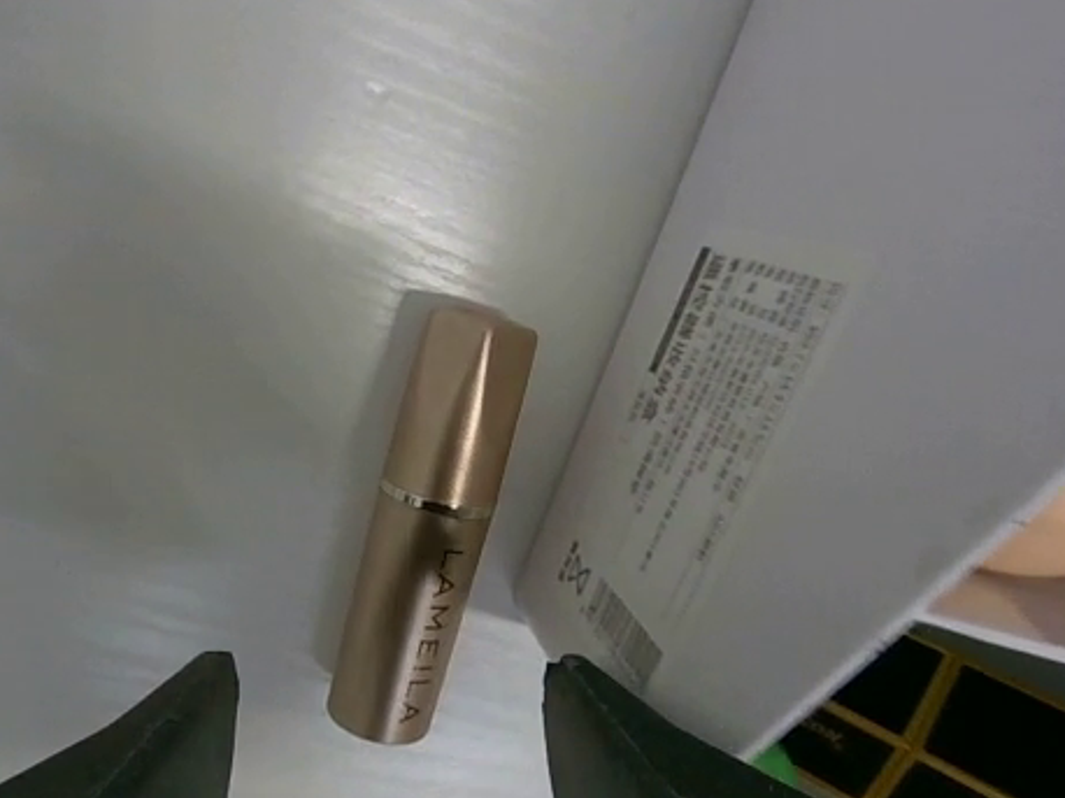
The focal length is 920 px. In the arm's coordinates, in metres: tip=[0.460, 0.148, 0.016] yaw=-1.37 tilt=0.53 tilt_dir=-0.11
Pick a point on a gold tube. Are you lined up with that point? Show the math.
Gold tube: at (431, 522)
Where the gripper would land: (368, 613)
Error right in the picture ≈ 0.011 m
Error up in the picture ≈ 0.017 m
Picture right, in the arm's axes = (cos(yaw), sin(yaw)) = (cos(-1.37), sin(-1.37)) = (0.199, -0.980)
Picture up, in the arm's axes = (-sin(yaw), cos(yaw)) = (0.980, 0.199)
Move = error right · picture right + error up · picture up = 0.011 · (0.199, -0.980) + 0.017 · (0.980, 0.199) = (0.019, -0.007) m
Target = tip + move = (0.460, 0.148) + (0.019, -0.007) = (0.479, 0.141) m
Length of the move = √(0.019² + (-0.007)²) = 0.02025 m
Lined up (within 0.02 m)? 0.02025 ≥ 0.02, so no
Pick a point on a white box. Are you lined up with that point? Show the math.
White box: at (808, 315)
Where the gripper would land: (368, 613)
Error right in the picture ≈ 0.052 m
Error up in the picture ≈ 0.058 m
Picture right, in the arm's axes = (cos(yaw), sin(yaw)) = (cos(-1.37), sin(-1.37)) = (0.199, -0.980)
Picture up, in the arm's axes = (-sin(yaw), cos(yaw)) = (0.980, 0.199)
Move = error right · picture right + error up · picture up = 0.052 · (0.199, -0.980) + 0.058 · (0.980, 0.199) = (0.067, -0.039) m
Target = tip + move = (0.460, 0.148) + (0.067, -0.039) = (0.527, 0.109) m
Length of the move = √(0.067² + (-0.039)²) = 0.078 m
Lined up (within 0.02 m)? 0.078 ≥ 0.02, so no
